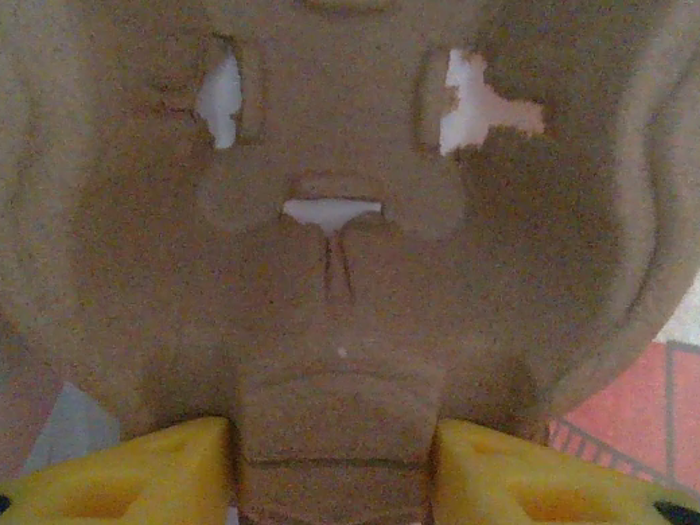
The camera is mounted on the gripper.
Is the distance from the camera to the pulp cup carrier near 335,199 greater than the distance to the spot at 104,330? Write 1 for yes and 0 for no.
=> 1
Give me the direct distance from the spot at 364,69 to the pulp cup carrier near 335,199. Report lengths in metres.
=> 0.028 m
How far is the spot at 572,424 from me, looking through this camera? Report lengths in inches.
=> 5.3 in
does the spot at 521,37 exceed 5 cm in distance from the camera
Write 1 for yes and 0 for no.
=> 1
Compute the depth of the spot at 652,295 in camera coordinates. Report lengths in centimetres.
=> 8.7 cm
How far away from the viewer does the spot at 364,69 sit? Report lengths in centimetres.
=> 10.7 cm
